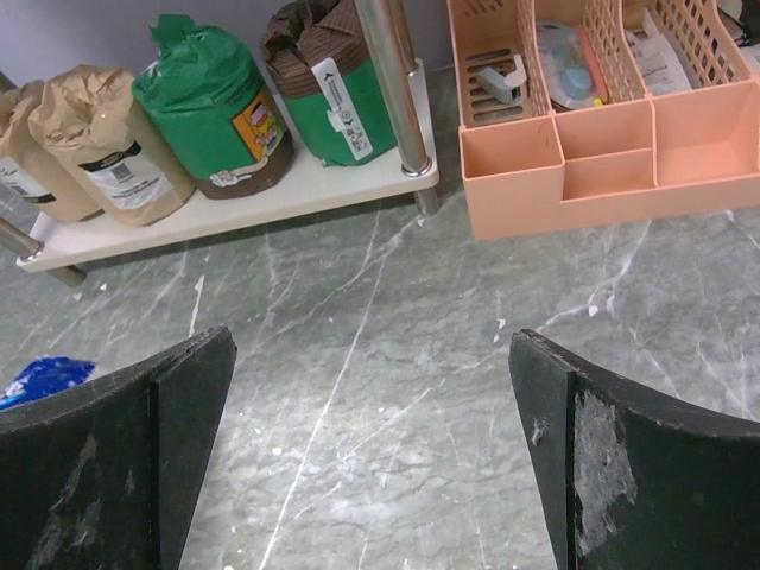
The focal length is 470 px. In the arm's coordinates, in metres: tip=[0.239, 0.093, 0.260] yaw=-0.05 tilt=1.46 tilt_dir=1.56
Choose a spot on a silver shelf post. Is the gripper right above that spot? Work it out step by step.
Silver shelf post: pixel (384, 23)
Going straight down, the gripper lands at: (476, 478)
Offset right in the image ≈ -0.013 m
Offset up in the image ≈ 0.264 m
Image right, in the arm's axes = (cos(yaw), sin(yaw)) = (cos(-0.05), sin(-0.05)) = (0.999, -0.050)
Image up, in the arm's axes = (-sin(yaw), cos(yaw)) = (0.050, 0.999)
Move = offset right * image right + offset up * image up = -0.013 * (0.999, -0.050) + 0.264 * (0.050, 0.999) = (0.000, 0.264) m
Goal = tip + move = (0.239, 0.093) + (0.000, 0.264) = (0.239, 0.357) m
Distance to move = sqrt(0.000^2 + 0.264^2) = 0.264 m
Lined up (within 0.02 m)? 0.264 >= 0.02, so no
